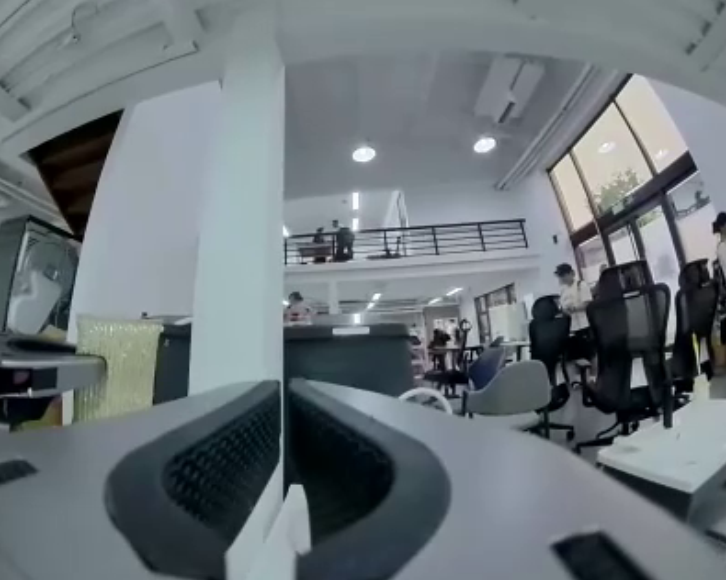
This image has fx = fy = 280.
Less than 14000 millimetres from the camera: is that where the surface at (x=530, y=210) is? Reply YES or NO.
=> YES.
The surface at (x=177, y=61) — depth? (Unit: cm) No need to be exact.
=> 91 centimetres.
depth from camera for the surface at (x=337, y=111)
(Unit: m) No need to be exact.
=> 4.40 metres.
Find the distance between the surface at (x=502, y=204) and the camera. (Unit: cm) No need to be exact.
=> 667 centimetres.
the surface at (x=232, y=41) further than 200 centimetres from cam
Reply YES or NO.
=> NO.
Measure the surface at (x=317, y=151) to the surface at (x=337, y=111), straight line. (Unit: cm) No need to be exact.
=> 108 centimetres.
